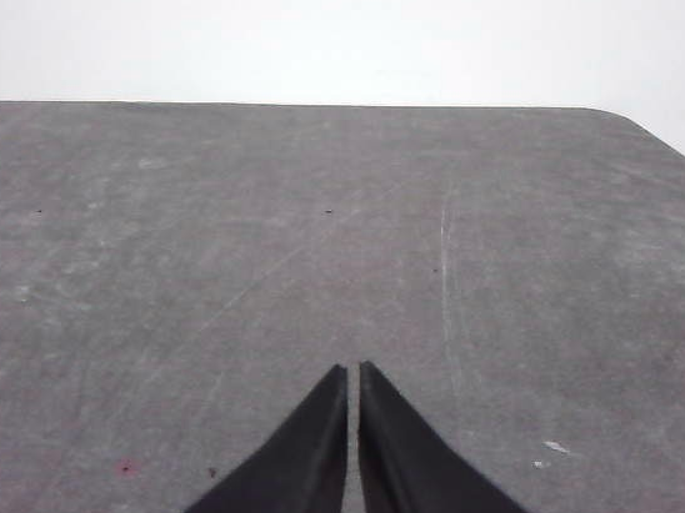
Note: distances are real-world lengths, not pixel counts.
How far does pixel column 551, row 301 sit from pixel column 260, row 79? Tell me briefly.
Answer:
0.463 meters or so.
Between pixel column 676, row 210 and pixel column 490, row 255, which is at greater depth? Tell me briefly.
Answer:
The more distant is pixel column 676, row 210.
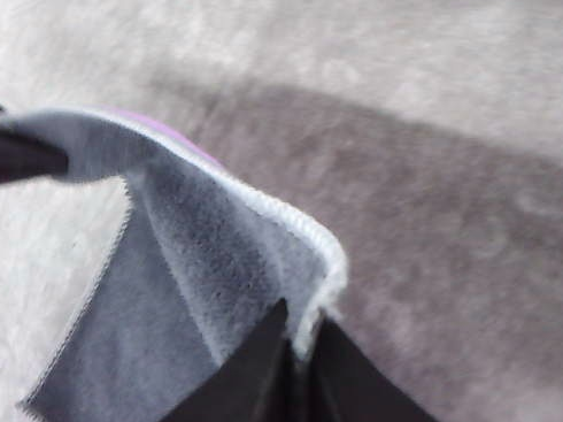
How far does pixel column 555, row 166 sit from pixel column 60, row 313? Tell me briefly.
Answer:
0.300 meters or so.
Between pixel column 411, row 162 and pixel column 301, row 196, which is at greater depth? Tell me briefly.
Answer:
The more distant is pixel column 301, row 196.
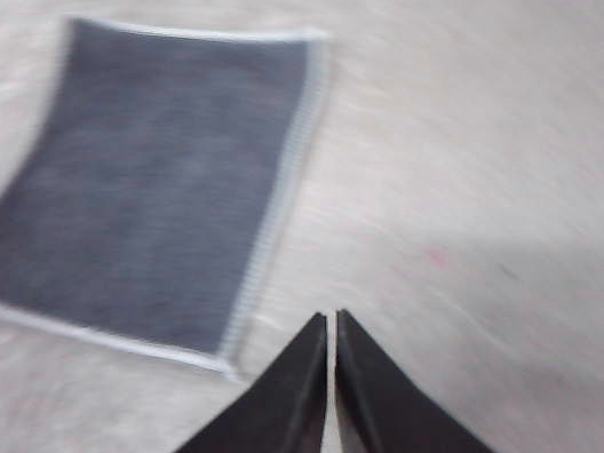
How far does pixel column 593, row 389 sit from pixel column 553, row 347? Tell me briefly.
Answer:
0.023 meters or so.
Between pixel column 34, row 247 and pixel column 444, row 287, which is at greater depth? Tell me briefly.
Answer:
The more distant is pixel column 34, row 247.
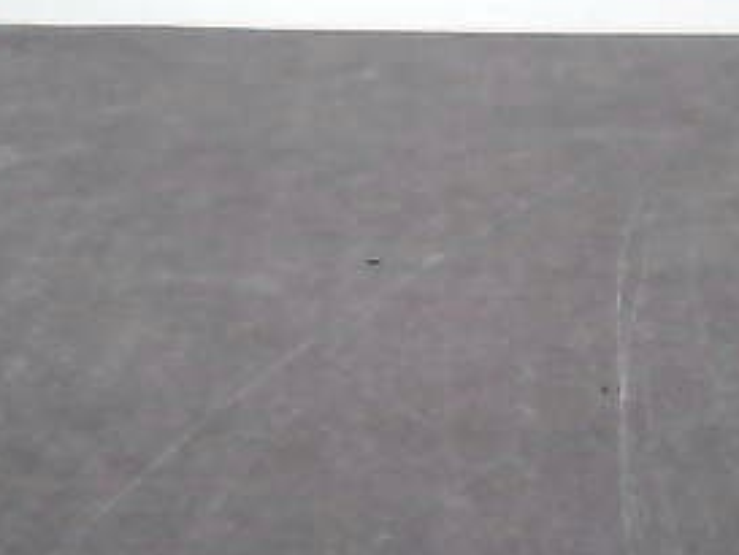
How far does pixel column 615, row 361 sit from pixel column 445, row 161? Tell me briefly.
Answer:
0.173 meters or so.
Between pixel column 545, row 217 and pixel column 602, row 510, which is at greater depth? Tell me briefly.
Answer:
The more distant is pixel column 545, row 217.
